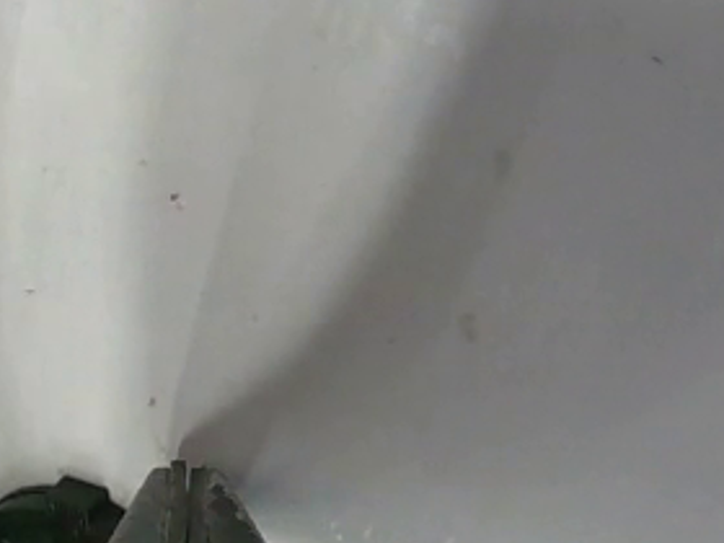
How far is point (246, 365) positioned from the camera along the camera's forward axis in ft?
0.444

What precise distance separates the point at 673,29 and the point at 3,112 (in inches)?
3.25

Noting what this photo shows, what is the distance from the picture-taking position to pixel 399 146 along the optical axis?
0.115 metres

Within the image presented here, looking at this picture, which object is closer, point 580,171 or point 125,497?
point 580,171

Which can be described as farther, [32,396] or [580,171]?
[32,396]

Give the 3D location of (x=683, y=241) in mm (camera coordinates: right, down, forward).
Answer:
(32, -3, 108)

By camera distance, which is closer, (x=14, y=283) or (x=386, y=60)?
(x=386, y=60)

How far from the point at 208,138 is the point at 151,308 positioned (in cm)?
2.8

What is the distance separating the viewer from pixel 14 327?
0.149 meters

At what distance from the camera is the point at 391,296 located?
0.123 m

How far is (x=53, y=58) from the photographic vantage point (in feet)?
0.414

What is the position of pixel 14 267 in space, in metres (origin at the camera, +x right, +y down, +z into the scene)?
(-0.051, -0.001, 0.144)

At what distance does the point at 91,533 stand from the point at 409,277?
2.83 inches

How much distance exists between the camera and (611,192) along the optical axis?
0.356ft

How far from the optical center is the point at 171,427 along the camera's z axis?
5.72 inches

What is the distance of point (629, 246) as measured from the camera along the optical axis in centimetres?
11.0

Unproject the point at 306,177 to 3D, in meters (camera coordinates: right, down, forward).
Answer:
(-0.007, -0.011, 0.120)

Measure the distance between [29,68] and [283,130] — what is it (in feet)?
0.118

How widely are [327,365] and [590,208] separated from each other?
0.039 metres

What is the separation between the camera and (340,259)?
12.3 centimetres
